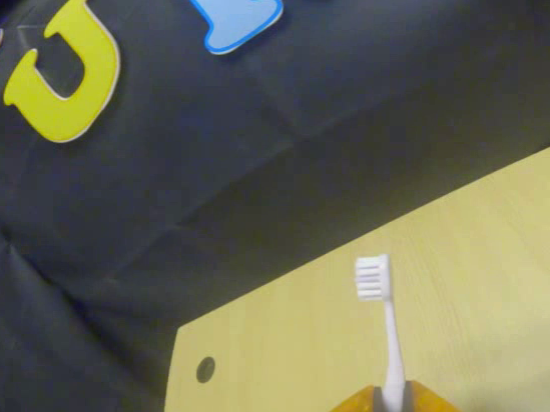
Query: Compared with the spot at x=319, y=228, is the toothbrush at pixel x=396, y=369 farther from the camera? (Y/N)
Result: N.
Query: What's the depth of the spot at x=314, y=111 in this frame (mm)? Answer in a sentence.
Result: Looking through the camera, the spot at x=314, y=111 is about 416 mm away.
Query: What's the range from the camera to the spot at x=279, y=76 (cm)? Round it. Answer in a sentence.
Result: The z-distance from the camera to the spot at x=279, y=76 is 39 cm.
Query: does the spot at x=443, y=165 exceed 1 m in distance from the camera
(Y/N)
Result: N.
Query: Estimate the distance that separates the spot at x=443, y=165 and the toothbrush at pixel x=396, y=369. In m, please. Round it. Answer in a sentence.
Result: In the real scene, the spot at x=443, y=165 and the toothbrush at pixel x=396, y=369 are separated by 0.39 m, point to point.
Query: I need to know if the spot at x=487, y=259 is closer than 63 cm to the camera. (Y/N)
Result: Y.
